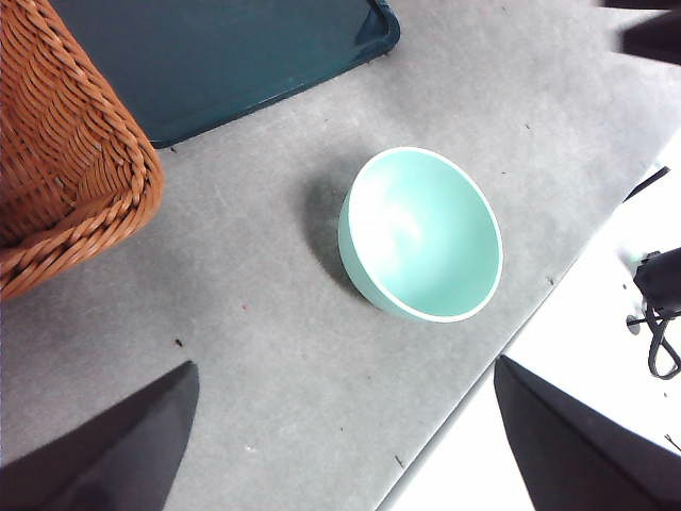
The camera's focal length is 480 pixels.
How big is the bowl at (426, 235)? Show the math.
Physical size: about 11.8 cm
Opposite edges: (339, 212), (503, 257)
Apparent size = sqrt((503 - 339)^2 + (257 - 212)^2) = 170 px
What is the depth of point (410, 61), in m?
0.437
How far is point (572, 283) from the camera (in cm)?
44.7
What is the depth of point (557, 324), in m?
0.421
